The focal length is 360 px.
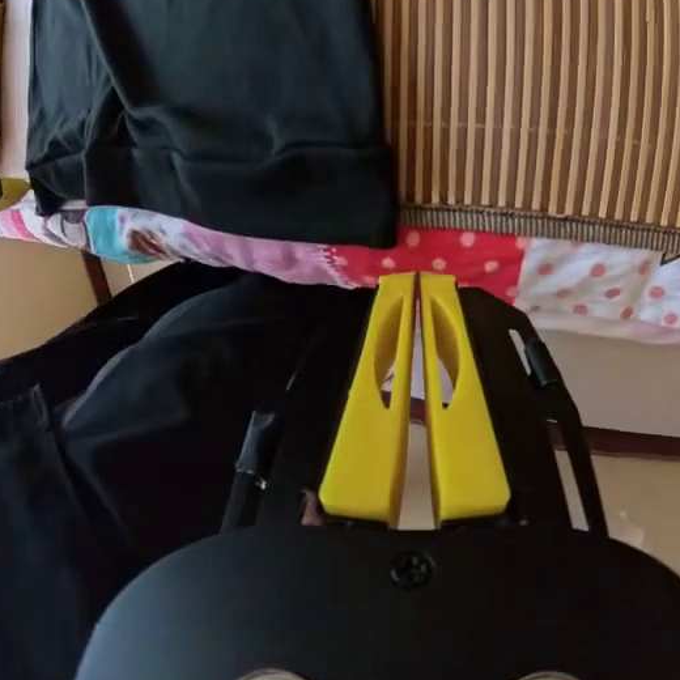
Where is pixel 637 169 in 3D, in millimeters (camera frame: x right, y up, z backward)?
(139, 78, -121)

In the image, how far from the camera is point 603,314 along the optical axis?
17.6cm

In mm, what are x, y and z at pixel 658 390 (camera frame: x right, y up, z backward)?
(815, -163, -717)

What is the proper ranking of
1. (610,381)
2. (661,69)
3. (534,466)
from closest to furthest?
(534,466) → (661,69) → (610,381)

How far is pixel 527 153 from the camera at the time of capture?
0.141 metres

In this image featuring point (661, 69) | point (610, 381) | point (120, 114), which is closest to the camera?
point (661, 69)

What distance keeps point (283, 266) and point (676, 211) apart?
9.32 inches

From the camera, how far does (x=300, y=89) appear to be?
0.532ft

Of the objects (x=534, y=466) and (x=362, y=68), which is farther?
(x=362, y=68)

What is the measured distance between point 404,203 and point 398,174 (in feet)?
0.051

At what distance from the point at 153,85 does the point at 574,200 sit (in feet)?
0.920

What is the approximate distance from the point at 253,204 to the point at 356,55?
0.102 m

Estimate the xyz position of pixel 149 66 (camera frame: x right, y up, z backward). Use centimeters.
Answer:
(-14.7, 18.5, -19.9)

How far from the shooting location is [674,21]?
7.6cm

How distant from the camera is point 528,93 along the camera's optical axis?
0.126m

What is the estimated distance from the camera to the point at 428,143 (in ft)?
0.520

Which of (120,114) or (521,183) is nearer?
(521,183)

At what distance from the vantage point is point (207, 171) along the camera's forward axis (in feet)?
0.666

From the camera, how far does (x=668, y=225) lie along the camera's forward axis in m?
0.126

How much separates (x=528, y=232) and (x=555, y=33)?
10.0cm

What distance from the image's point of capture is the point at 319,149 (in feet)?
0.546

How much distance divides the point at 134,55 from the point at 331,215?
20.9cm

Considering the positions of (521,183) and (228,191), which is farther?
(228,191)
